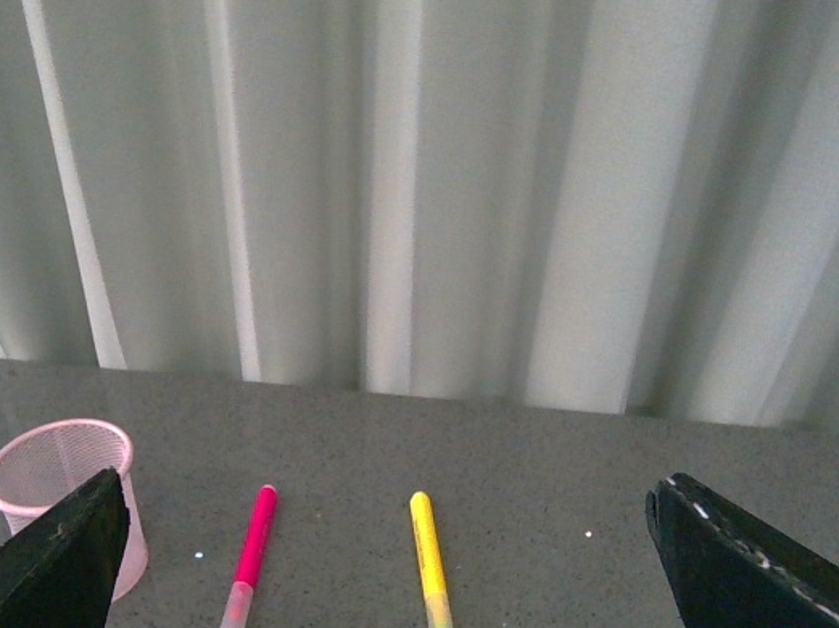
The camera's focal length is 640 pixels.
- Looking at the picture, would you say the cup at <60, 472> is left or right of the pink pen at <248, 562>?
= left
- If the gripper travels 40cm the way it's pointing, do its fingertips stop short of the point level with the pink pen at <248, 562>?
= no
